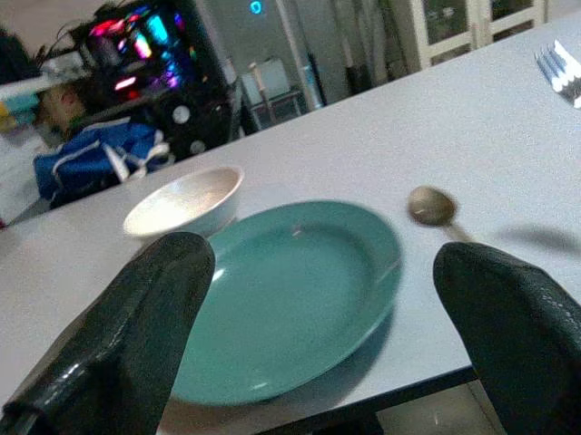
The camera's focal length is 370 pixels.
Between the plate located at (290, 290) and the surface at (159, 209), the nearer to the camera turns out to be the plate located at (290, 290).
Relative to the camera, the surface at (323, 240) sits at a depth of 0.337 m.
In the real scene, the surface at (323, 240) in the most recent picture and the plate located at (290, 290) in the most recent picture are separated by 0.060 m, point to point.
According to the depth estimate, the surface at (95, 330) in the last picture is 0.060 m from the camera.
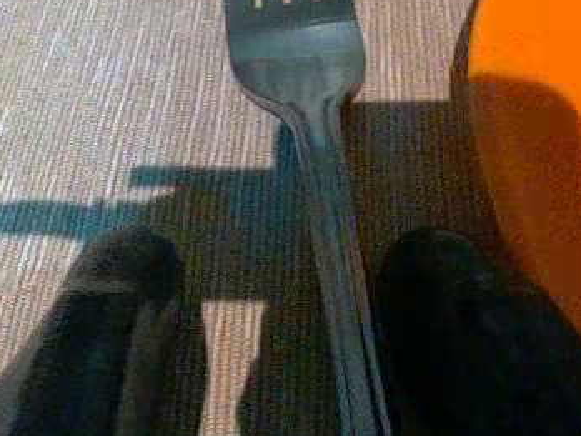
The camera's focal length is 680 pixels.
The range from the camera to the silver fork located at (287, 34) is 0.129 m.
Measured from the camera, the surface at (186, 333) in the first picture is 0.087 m away.
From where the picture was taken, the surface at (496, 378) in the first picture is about 0.077 m away.
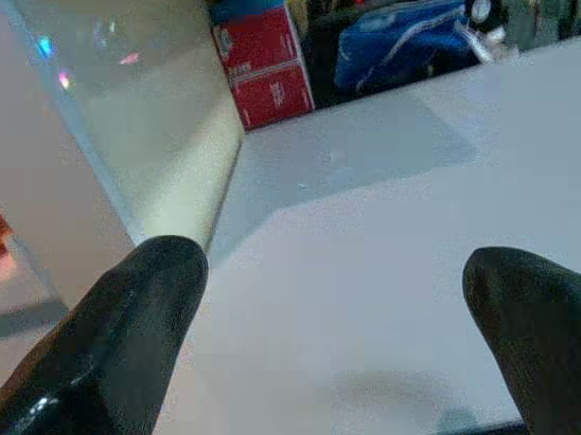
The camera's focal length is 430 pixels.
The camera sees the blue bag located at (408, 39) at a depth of 0.757 m.
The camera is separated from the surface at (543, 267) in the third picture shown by 0.079 m.
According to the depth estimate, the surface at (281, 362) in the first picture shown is 0.244 m from the camera.
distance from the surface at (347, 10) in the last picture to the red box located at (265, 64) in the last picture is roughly 0.394 m
